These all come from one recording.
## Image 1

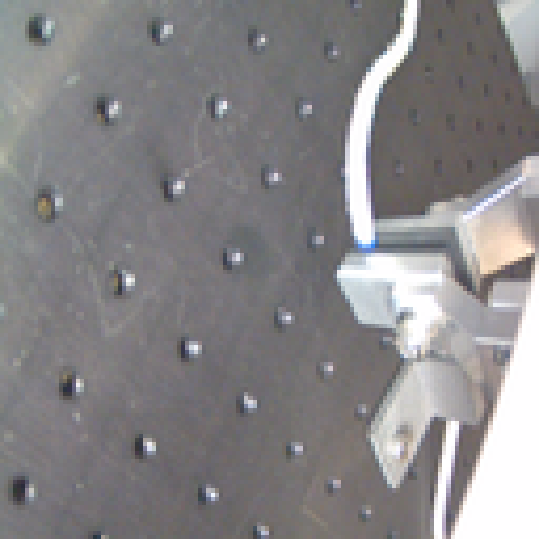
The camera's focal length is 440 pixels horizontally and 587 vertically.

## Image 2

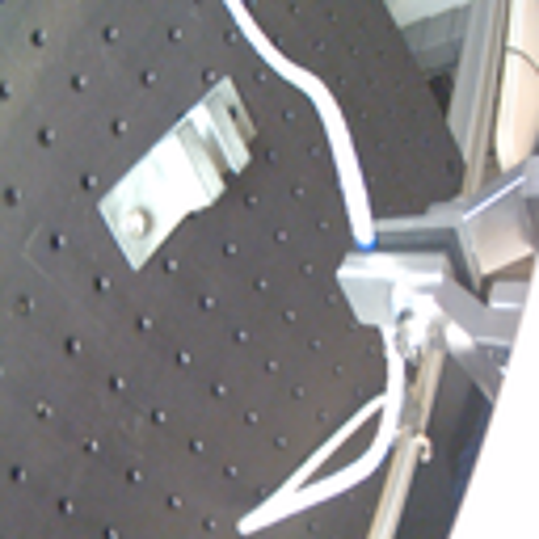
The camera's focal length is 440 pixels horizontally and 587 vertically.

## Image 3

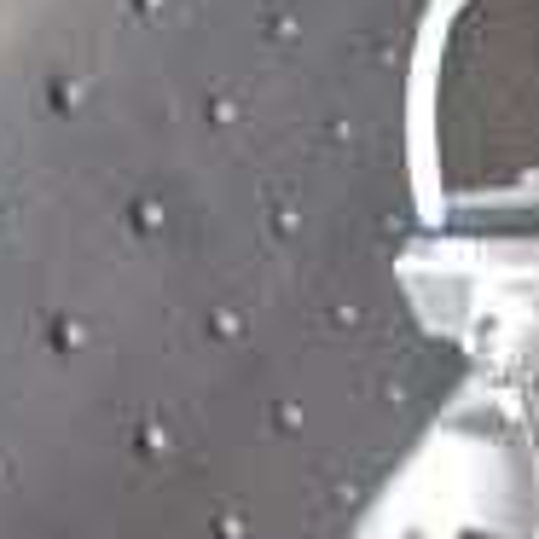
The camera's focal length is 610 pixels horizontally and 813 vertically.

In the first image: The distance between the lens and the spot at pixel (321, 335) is 15.6 centimeters.
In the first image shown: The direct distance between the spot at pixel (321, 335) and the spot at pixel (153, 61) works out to 8.9 centimeters.
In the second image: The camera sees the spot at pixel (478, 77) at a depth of 46.7 centimeters.
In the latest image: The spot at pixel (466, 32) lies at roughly 18.4 centimeters from the camera.
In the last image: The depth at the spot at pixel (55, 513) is 11.1 centimeters.
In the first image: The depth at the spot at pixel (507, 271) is 25.3 centimeters.
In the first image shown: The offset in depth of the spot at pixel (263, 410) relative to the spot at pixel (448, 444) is -5.9 centimeters.
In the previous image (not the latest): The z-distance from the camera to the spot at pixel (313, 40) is 27.4 centimeters.
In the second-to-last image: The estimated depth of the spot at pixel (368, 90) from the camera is 30.5 centimeters.
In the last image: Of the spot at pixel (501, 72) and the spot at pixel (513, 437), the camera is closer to the spot at pixel (513, 437).
